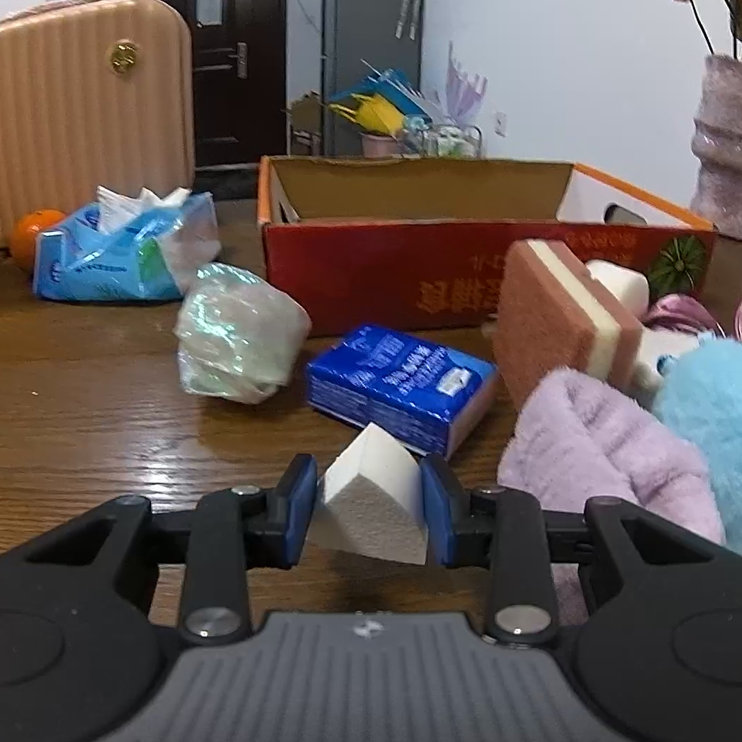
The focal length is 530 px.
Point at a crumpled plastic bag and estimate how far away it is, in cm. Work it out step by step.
Position in the image: (239, 339)
Edge pixels: (213, 397), (262, 279)
Size in the image = sqrt((262 - 213)^2 + (397 - 279)^2) = 128 px
Real size: about 6.0 cm
Distance from the camera = focal length * real size / size in the image = 530 * 6.0 / 128 = 24.8 cm
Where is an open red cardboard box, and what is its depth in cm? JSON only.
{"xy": [444, 261], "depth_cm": 30.8}
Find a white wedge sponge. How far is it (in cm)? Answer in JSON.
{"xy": [370, 502], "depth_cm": 13.1}
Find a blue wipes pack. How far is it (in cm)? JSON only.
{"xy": [111, 254], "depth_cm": 34.7}
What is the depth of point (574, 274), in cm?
23.6
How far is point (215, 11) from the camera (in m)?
3.901
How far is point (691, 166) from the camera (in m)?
0.924
